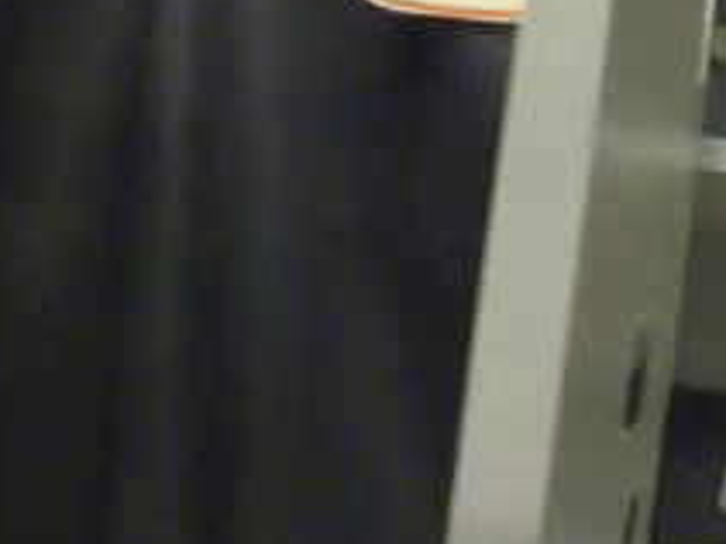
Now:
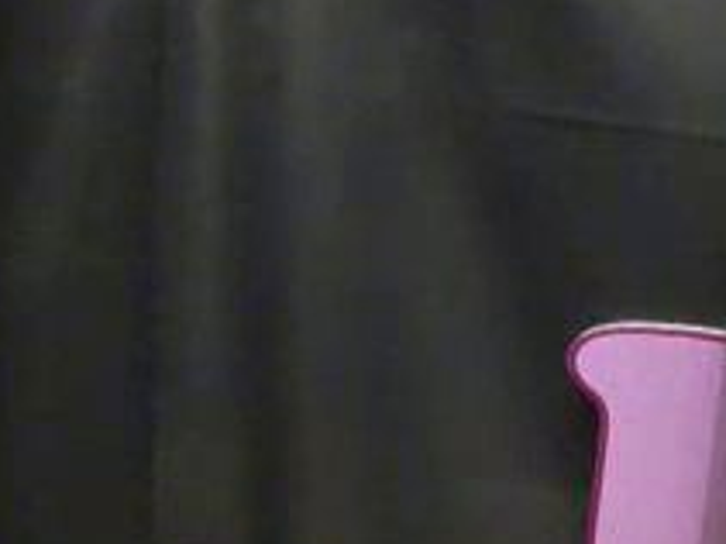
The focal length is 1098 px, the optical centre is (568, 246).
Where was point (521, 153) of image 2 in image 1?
[449, 269]
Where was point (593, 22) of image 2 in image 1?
hidden
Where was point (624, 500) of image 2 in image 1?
out of view
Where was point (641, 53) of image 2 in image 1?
hidden
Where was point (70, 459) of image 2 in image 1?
[30, 527]
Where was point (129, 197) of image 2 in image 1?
[97, 296]
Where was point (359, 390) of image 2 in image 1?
[299, 479]
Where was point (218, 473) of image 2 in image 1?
out of view
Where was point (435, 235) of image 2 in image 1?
[370, 342]
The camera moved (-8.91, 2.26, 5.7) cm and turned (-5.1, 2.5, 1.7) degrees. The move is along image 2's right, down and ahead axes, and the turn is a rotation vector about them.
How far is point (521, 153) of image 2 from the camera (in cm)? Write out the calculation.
In image 1: (449, 269)
Lens distortion: too large to triangulate
Depth by eye ~ 73.1 cm
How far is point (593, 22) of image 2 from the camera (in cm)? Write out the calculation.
In image 1: hidden, so can't triangulate
Depth by eye ~ 71.9 cm
